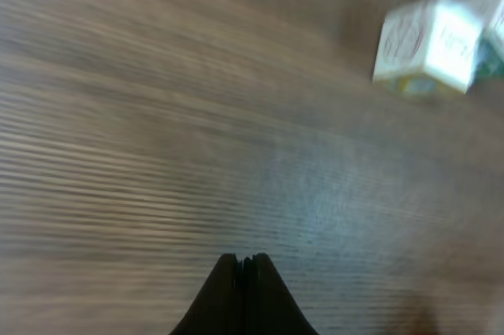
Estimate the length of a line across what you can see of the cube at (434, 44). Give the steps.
Actual size ≈ 3.9 cm
Edge pixels: (381, 35), (475, 52)
Size in pixels = sqrt((475 - 381)^2 + (52 - 35)^2) = 96 px
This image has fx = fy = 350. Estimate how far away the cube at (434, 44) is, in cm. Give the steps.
Depth = focal length * actual size / size in pixels = 350 * 3.9 / 96 = 14.2 cm
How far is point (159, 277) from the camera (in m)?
0.117
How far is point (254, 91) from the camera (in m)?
0.132
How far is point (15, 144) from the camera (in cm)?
9.8
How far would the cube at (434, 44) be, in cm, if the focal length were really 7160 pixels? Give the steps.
Depth = focal length * actual size / size in pixels = 7160 * 3.9 / 96 = 290.9 cm
